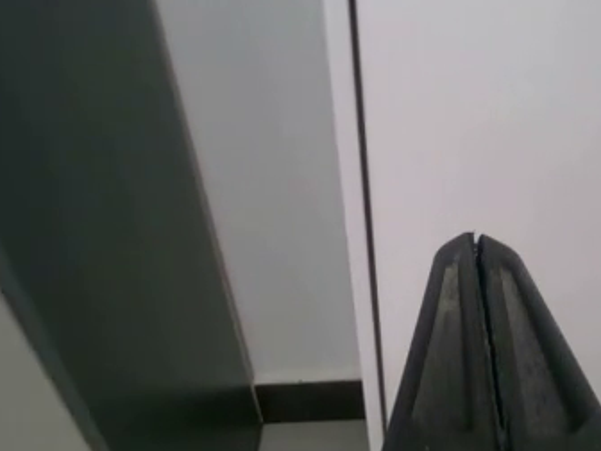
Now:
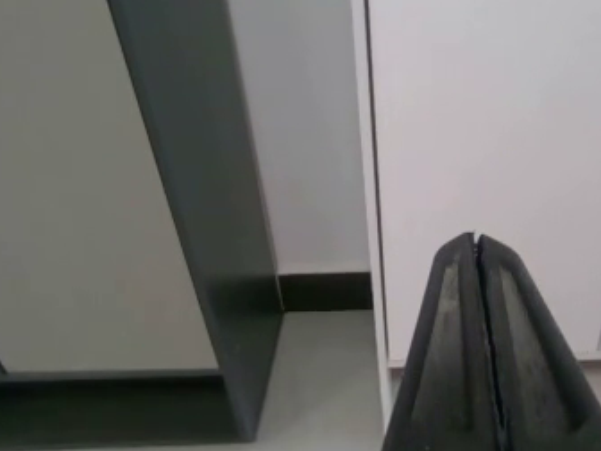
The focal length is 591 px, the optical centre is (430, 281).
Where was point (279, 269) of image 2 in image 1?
[256, 378]
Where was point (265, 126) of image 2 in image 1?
[232, 214]
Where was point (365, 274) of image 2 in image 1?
[359, 380]
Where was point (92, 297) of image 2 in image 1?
out of view
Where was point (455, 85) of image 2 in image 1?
[508, 226]
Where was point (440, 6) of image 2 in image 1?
[492, 118]
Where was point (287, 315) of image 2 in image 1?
[267, 428]
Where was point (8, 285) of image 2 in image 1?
out of view
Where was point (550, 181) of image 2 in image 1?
out of view
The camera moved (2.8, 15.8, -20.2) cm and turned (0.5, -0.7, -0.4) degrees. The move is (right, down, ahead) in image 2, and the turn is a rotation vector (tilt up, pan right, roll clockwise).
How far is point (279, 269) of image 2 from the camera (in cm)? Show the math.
Match in image 1: (256, 378)
Lens distortion: small
With the camera's turn undone = (256, 378) rotated by (-0.5, 0.7, 0.4) degrees = (263, 382)
Parallax in y = 382 - 269 = 113 px
Pixels from centre = 382 - 281 = 101 px
Depth = (focal length * move down - pixels from centre * move ahead) / parallax = (591 * 15.8 - 101 * (-20.2)) / 113 = (9337.8 - (-2040.2)) / 113 = 11378 / 113 = 100.7 cm
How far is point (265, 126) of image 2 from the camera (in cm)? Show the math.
Match in image 1: (232, 214)
Lens distortion: small
With the camera's turn undone = (232, 214) rotated by (-0.5, 0.7, 0.4) degrees = (241, 218)
Parallax in y = 218 - 126 = 92 px
Pixels from centre = 218 - 281 = -63 px
Depth = (focal length * move down - pixels from centre * move ahead) / parallax = (591 * 15.8 - (-63) * (-20.2)) / 92 = (9337.8 - 1272.6) / 92 = 8065.2 / 92 = 87.7 cm
